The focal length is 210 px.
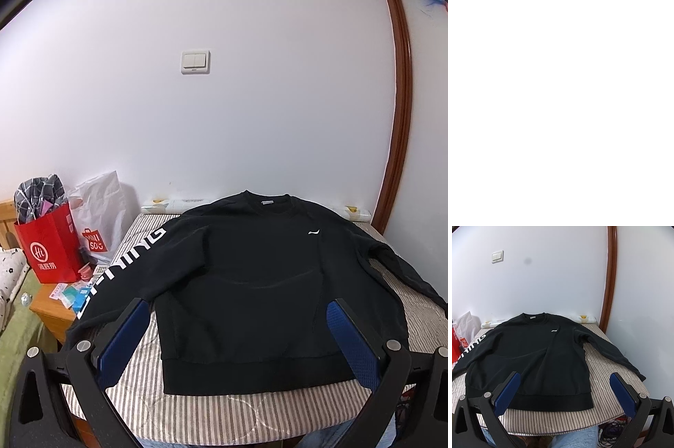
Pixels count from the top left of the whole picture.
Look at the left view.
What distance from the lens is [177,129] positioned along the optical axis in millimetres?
628

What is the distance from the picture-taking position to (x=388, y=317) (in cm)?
29.9

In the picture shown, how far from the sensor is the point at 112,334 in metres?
0.07

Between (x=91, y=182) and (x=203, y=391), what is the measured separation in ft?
2.07

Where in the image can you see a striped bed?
(228, 410)

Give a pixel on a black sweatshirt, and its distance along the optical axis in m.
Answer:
(259,286), 0.408 m

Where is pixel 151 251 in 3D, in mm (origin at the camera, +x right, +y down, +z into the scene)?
(-186, 67, 514)

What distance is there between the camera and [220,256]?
0.50 m

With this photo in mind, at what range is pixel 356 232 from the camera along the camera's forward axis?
22.76 inches

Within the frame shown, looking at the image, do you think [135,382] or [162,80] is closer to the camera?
[135,382]

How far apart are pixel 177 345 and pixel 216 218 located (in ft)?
1.37

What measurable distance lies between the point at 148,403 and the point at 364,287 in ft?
1.58

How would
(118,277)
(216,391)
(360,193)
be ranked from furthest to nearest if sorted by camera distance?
(360,193) → (118,277) → (216,391)

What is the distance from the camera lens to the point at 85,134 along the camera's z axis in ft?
2.00

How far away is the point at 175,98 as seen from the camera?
0.58 m

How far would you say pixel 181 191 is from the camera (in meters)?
0.72

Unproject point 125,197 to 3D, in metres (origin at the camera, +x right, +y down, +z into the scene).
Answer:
(-0.368, -0.102, 0.720)

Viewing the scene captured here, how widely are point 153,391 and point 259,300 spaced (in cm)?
24.8
